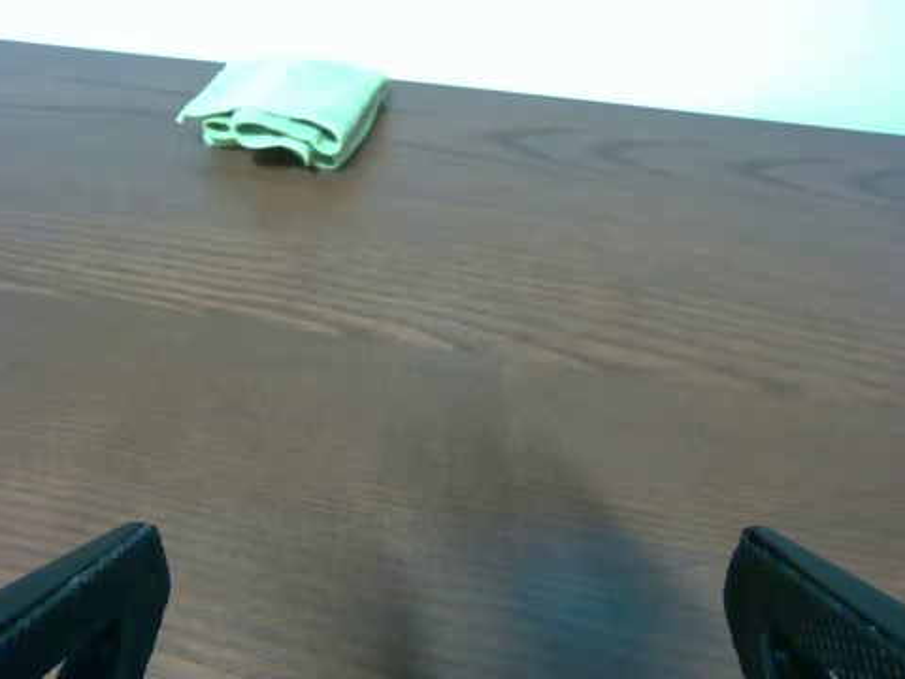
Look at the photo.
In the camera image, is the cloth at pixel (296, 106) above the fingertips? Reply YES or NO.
YES
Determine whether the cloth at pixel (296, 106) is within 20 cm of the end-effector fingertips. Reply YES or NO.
NO
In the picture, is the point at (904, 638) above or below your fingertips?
below
